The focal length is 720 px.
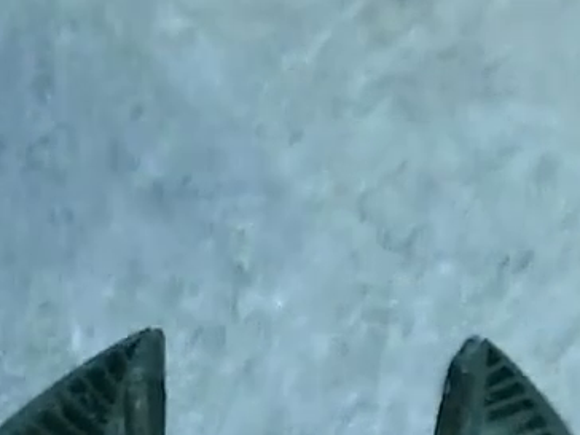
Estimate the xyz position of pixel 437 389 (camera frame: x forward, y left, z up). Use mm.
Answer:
(180, -36, -42)

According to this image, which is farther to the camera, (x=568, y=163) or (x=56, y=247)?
(x=568, y=163)

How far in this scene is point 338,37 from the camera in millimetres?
176

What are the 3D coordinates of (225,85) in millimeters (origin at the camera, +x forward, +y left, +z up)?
(170, 15, 31)

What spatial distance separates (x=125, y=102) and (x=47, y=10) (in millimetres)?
28

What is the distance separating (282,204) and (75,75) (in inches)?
2.26

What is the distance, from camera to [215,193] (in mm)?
169

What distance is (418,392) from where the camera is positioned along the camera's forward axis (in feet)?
0.588

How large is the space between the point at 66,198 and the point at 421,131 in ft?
0.285

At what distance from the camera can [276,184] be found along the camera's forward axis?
0.564 ft

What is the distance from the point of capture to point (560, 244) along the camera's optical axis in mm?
185

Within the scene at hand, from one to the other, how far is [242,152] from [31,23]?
5.8 centimetres

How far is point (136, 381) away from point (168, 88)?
0.079 metres

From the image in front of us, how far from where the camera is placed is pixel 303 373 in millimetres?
174

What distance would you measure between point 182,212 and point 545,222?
3.52 inches

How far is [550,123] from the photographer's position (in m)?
0.185

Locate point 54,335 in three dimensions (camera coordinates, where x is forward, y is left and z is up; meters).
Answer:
(0.163, 0.055, -0.028)

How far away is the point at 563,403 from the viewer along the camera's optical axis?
18.6 centimetres

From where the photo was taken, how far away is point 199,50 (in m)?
0.169
